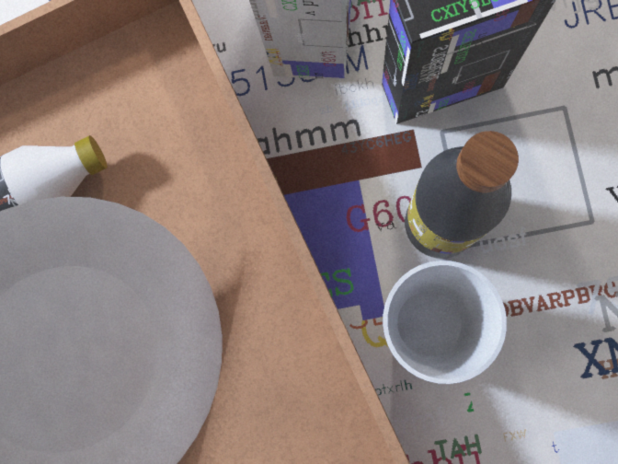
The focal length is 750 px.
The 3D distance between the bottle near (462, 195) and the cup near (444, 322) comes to 20 cm.
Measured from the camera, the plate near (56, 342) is 55 cm away.
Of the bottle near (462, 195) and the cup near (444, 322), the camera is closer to the bottle.
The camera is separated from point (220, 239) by 63 cm.
